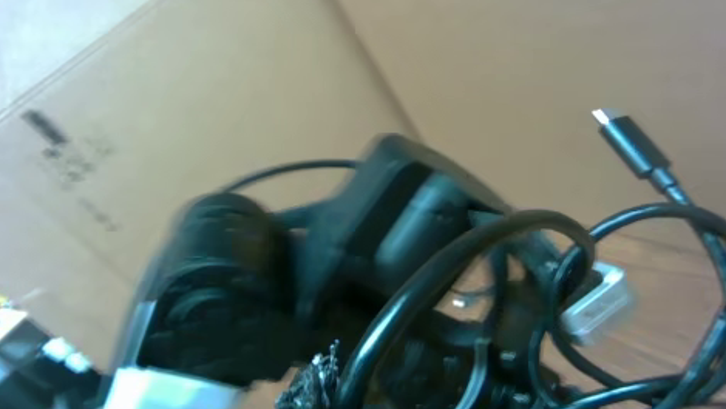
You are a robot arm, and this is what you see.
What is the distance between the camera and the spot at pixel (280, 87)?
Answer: approx. 92.6 centimeters
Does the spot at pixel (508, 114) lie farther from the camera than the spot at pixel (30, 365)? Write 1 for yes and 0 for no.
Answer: 0
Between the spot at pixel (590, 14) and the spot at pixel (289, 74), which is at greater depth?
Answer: the spot at pixel (289, 74)
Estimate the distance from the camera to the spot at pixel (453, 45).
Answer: approx. 74.0 centimeters
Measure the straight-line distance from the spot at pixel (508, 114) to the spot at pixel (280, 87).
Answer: approx. 41.6 centimeters
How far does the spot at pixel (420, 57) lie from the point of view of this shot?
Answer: approx. 82.7 centimeters
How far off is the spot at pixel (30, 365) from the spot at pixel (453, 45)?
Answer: approx. 304.9 centimeters
